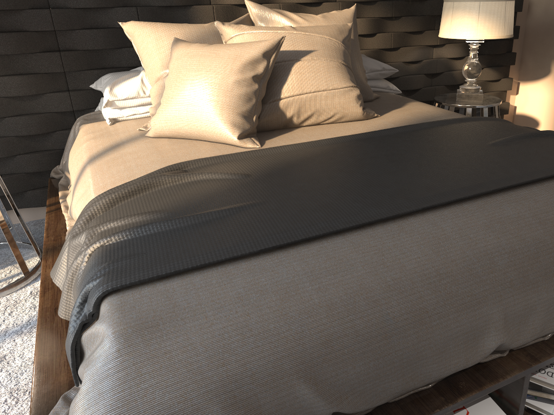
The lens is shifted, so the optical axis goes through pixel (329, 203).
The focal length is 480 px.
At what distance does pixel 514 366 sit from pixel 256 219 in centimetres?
75

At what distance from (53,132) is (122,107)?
1.91 ft

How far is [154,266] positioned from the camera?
3.39 feet

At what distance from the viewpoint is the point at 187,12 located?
2.62 meters

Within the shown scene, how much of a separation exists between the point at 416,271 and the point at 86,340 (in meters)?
0.72

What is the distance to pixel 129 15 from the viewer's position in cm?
247

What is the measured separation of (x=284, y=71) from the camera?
194 centimetres

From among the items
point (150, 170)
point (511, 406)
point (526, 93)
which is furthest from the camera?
point (526, 93)

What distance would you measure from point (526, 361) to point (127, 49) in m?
2.39

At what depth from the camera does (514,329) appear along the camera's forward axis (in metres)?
1.18

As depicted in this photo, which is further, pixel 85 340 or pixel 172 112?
pixel 172 112

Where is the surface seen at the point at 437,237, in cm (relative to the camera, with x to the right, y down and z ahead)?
(27, 9, 118)

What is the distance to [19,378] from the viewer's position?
155 centimetres

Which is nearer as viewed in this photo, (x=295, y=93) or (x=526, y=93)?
(x=295, y=93)

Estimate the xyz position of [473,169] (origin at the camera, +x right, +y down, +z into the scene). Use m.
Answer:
(0.45, -0.10, 1.47)

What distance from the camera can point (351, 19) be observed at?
2.47 metres

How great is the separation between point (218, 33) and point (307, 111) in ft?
1.95

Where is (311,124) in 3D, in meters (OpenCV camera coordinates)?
(-0.08, -0.33, 2.03)

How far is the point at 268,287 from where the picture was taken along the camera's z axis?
100 centimetres

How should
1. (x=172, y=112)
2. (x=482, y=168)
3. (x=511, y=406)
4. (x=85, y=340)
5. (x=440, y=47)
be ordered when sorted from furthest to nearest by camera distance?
(x=440, y=47)
(x=172, y=112)
(x=482, y=168)
(x=511, y=406)
(x=85, y=340)

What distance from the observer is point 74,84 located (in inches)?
98.2

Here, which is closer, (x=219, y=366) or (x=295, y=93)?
(x=219, y=366)

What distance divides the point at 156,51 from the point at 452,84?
229 centimetres
